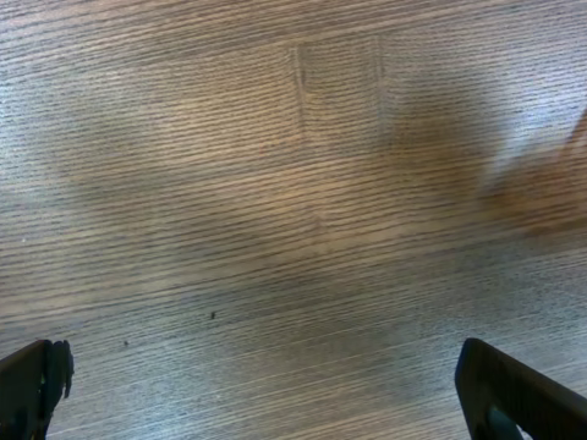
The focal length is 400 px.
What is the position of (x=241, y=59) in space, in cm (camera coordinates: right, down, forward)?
(-2.2, -6.8, 16.6)

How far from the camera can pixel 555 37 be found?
0.193 meters

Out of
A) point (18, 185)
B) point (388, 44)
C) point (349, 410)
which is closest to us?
point (18, 185)

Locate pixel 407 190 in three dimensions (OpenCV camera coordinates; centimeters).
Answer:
(5.3, -1.4, 19.1)

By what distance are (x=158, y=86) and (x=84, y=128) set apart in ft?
0.116

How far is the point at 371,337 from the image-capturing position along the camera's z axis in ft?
0.657

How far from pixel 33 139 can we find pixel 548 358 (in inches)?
10.85

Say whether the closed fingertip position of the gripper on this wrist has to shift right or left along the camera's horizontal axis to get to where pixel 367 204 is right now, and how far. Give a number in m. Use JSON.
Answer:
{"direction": "right", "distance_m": 0.043}

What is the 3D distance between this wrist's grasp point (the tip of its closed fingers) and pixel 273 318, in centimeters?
9.4

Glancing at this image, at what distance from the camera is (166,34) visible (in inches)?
6.23

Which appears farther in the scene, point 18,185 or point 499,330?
point 499,330

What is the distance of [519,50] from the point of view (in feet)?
0.624

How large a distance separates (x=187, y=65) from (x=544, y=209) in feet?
0.606

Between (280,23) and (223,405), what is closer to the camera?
(280,23)

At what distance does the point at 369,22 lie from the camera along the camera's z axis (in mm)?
174

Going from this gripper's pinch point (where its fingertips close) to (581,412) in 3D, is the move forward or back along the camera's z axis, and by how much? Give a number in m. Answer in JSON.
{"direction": "back", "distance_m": 0.030}

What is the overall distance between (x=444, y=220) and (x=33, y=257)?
7.43 inches

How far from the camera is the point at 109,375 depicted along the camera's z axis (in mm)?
177

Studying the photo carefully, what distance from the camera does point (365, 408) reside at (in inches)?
8.13

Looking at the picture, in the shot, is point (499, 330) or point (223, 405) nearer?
point (223, 405)

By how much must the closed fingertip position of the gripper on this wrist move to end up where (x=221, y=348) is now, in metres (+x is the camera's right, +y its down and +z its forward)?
(-0.025, 0.027, 0.091)

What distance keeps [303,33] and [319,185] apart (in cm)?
6.5

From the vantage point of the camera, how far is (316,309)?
192mm

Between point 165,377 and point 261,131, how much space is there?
122 mm

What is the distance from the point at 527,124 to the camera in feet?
0.648

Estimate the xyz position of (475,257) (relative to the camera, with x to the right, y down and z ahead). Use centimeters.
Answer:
(8.9, 1.8, 20.4)

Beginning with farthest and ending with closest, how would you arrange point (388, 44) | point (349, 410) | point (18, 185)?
point (349, 410) → point (388, 44) → point (18, 185)
